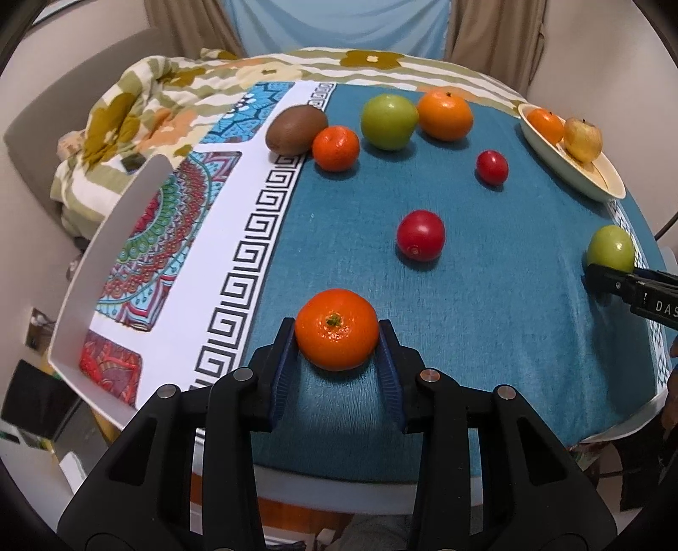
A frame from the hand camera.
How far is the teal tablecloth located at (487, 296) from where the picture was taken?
14.5 centimetres

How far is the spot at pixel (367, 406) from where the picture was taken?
11.3 centimetres

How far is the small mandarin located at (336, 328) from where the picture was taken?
9.7 centimetres

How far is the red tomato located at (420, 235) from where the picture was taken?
14.2 centimetres

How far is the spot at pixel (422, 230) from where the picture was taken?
14.2 centimetres

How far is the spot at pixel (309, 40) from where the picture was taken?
111.0 centimetres

